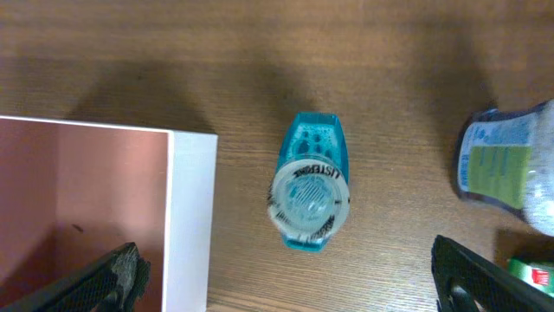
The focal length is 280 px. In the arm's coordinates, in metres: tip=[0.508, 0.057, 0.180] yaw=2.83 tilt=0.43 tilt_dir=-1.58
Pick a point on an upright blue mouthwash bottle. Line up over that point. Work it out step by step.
Upright blue mouthwash bottle: at (309, 191)
Spot straight below the gripper: (301, 187)
Gap right in the picture: about 0.011 m
Gap up in the picture: about 0.021 m
Picture right, in the arm's axes = (cos(yaw), sin(yaw)) = (cos(2.83), sin(2.83)) = (-0.952, 0.307)
Picture up, in the arm's axes = (-sin(yaw), cos(yaw)) = (-0.307, -0.952)
Move = gap right * picture right + gap up * picture up = 0.011 * (-0.952, 0.307) + 0.021 * (-0.307, -0.952) = (-0.017, -0.017) m
Target = tip + move = (0.508, 0.057) + (-0.017, -0.017) = (0.491, 0.040) m
Length of the move = sqrt((-0.017)^2 + (-0.017)^2) = 0.024 m
Lined up already (within 0.02 m)? 0.024 >= 0.02, so no
